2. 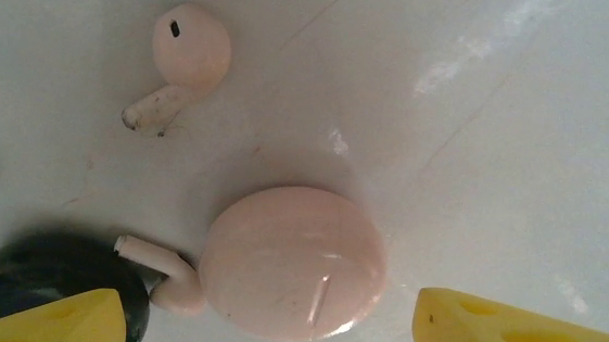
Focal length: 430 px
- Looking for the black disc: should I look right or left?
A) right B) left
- B
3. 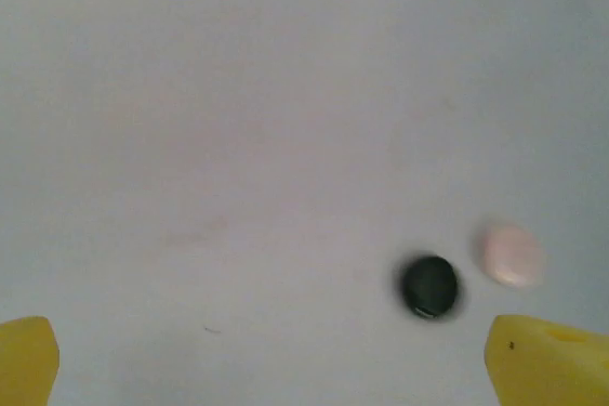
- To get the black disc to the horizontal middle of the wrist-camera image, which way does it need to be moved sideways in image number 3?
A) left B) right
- A
